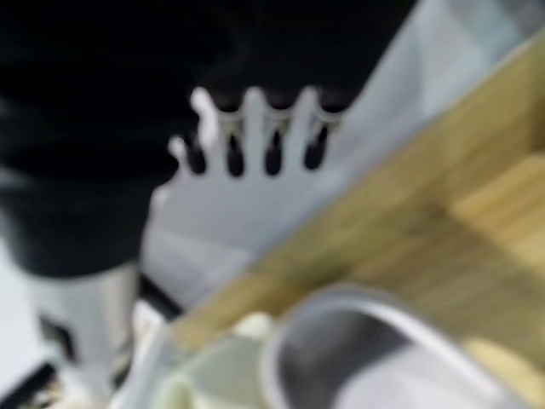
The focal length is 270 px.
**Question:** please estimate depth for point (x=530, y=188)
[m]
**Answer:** 0.184 meters or so.

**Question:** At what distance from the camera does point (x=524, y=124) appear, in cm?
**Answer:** That's 17.7 centimeters.

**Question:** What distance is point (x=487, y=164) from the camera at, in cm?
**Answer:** Roughly 19.0 centimeters from the viewpoint.

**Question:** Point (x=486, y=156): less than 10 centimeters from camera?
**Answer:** no

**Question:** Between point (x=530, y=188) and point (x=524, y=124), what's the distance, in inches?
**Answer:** Roughly 1.7 inches.

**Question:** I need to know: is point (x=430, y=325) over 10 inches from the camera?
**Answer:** no

